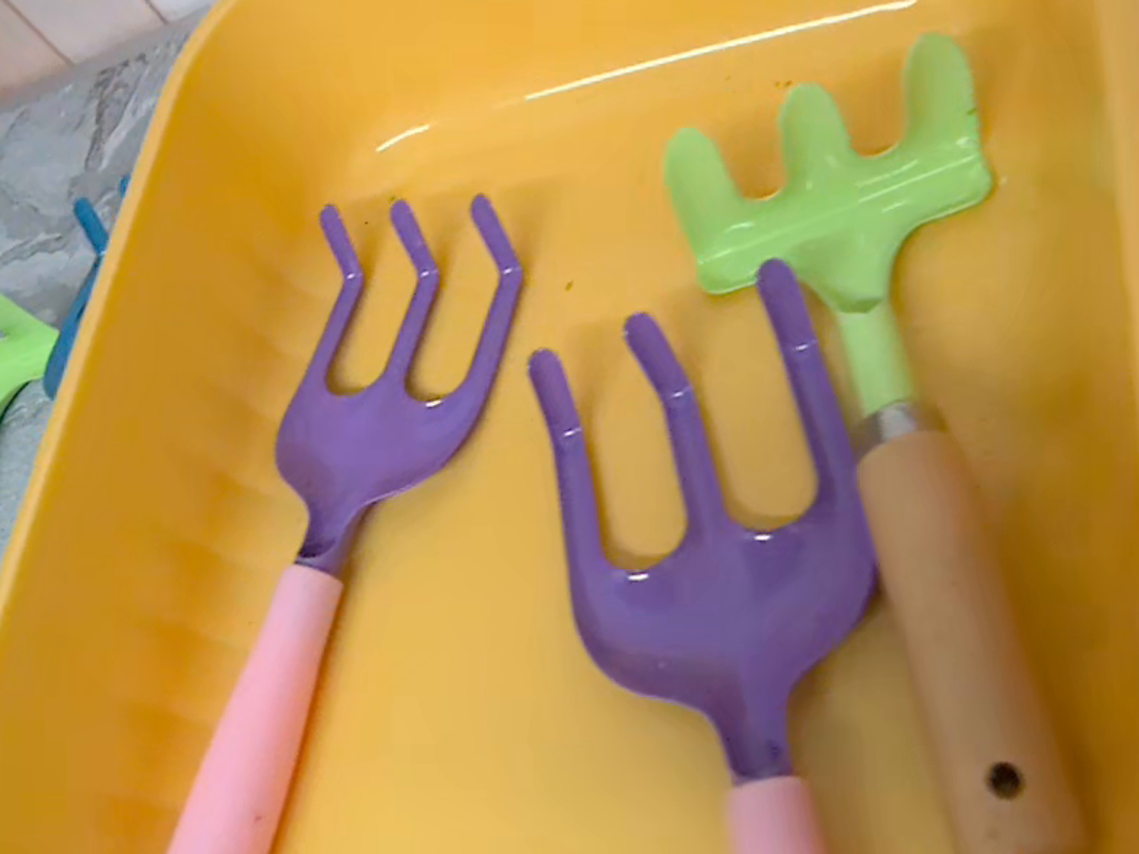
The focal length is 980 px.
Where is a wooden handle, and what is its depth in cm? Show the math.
Pixel: (979, 702)
Edges: (909, 665), (1017, 636)
Span in the image = sqrt((1017 - 909)^2 + (665 - 636)^2) = 112 px
Real span ≈ 2.0 cm
Depth = focal length * real span / span in the image = 980 * 2.0 / 112 = 17.5 cm
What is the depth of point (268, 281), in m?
0.300
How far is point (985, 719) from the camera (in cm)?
17.7
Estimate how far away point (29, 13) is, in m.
0.500
